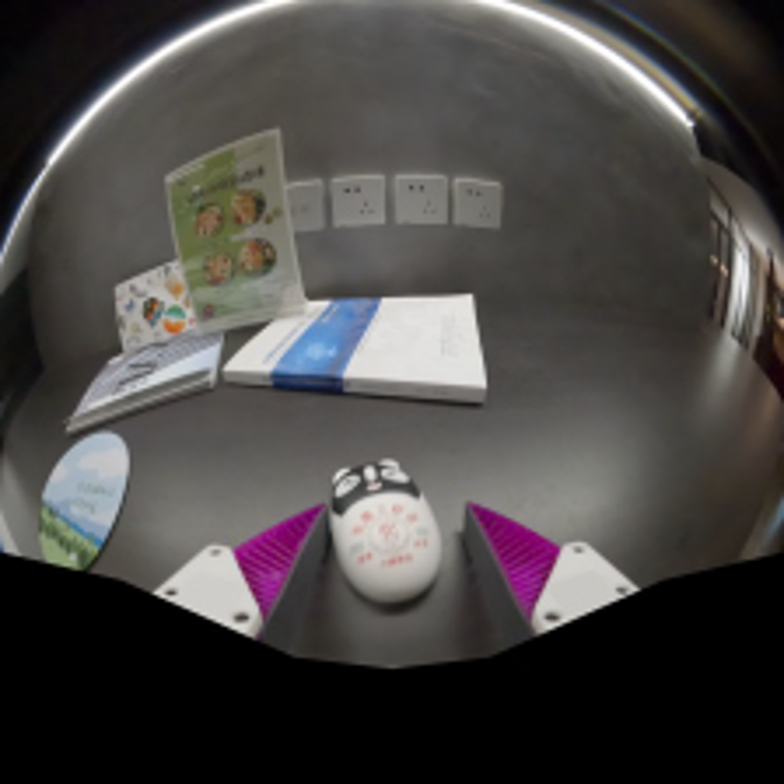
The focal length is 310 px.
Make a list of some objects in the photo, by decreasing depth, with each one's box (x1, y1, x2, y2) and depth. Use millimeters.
1. white wall socket: [455, 178, 504, 228], 443 mm
2. white patterned card: [116, 262, 196, 354], 442 mm
3. white wall socket: [396, 175, 448, 224], 434 mm
4. white wall socket: [332, 175, 385, 228], 431 mm
5. white wall socket: [287, 178, 326, 231], 417 mm
6. green menu sign: [164, 130, 308, 332], 358 mm
7. stacked booklet: [224, 294, 486, 402], 347 mm
8. white wall socket: [154, 546, 262, 637], 70 mm

